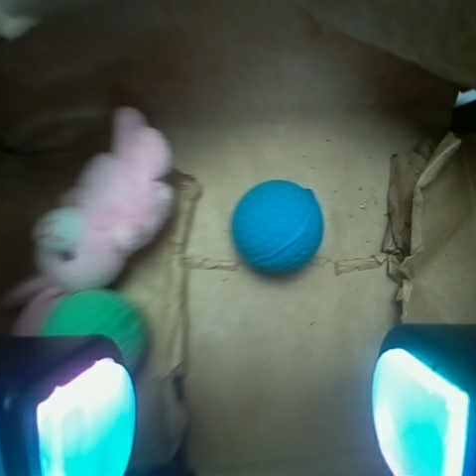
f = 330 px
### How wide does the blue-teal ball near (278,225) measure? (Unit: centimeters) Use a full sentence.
The blue-teal ball near (278,225) is approximately 3.8 centimeters in width.

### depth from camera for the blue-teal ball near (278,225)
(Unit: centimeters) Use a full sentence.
In this image, the depth of the blue-teal ball near (278,225) is roughly 12.9 centimeters.

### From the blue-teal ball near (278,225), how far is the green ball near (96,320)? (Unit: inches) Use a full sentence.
The estimated distance from the green ball near (96,320) to the blue-teal ball near (278,225) is 3.1 inches.

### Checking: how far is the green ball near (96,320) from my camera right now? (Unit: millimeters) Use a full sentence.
The green ball near (96,320) has a depth from the camera of 123 millimeters.

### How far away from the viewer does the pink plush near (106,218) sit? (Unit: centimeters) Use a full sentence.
The estimated depth of the pink plush near (106,218) from the camera is 13.2 centimeters.

